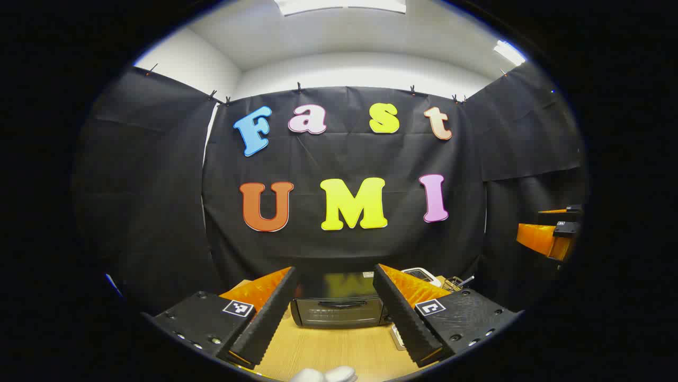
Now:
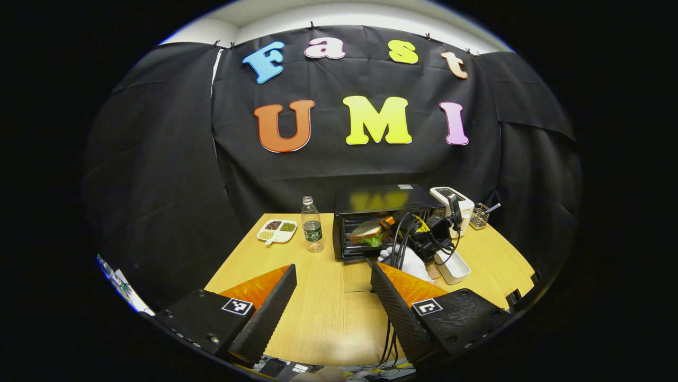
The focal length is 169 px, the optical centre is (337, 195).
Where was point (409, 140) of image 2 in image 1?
[384, 224]
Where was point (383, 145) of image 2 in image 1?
[358, 230]
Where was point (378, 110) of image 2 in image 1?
[354, 194]
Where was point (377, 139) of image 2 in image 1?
[351, 225]
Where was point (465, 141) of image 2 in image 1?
[444, 216]
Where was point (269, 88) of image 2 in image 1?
[254, 163]
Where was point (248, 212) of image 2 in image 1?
[230, 276]
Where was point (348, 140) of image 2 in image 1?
[324, 226]
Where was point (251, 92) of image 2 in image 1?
[238, 164]
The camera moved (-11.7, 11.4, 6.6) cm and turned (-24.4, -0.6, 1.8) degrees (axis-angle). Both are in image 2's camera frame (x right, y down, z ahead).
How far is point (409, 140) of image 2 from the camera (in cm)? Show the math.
Match in image 1: (384, 224)
Lens distortion: too large to triangulate
Depth by eye ≈ 80.7 cm
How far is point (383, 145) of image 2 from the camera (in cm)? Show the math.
Match in image 1: (358, 230)
Lens distortion: too large to triangulate
Depth by eye ≈ 81.1 cm
